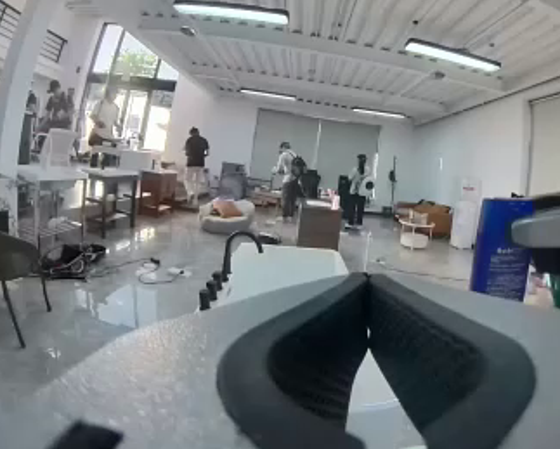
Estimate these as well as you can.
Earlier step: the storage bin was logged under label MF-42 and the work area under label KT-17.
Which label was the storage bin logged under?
The storage bin was logged under label MF-42.
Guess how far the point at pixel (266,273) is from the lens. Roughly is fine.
around 2.1 m
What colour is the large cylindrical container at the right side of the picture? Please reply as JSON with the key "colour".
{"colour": "blue"}
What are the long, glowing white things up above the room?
They are ceiling lights.
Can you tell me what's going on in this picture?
Several people are standing around a bright, high-ceilinged room with tables, chairs and other furniture, seen past a dark gripper in the foreground.
